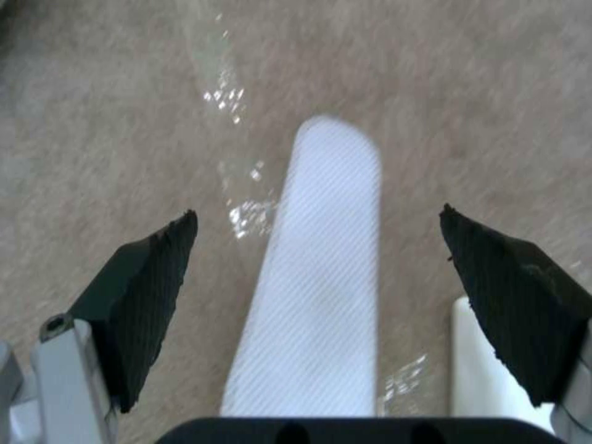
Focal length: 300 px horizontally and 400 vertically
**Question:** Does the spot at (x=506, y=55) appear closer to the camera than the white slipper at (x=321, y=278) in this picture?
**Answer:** No.

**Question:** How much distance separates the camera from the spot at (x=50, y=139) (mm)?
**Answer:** 265 millimetres.

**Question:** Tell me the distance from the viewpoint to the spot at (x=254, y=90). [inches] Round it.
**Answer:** 12 inches.

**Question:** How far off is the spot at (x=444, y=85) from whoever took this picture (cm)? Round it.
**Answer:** 31 centimetres.

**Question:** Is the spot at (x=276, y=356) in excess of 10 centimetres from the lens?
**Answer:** Yes.

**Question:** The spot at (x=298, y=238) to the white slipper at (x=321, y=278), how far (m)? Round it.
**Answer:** 0.03 metres.

